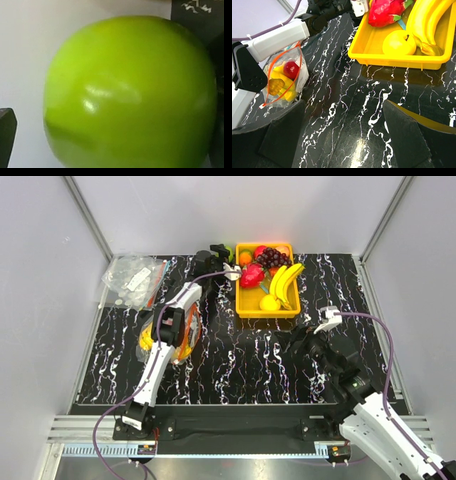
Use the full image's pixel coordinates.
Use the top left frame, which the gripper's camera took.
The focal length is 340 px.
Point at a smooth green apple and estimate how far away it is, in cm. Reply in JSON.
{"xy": [130, 103], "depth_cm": 11.7}
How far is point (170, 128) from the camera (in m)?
0.118
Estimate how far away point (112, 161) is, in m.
0.123
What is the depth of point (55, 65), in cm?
13.8
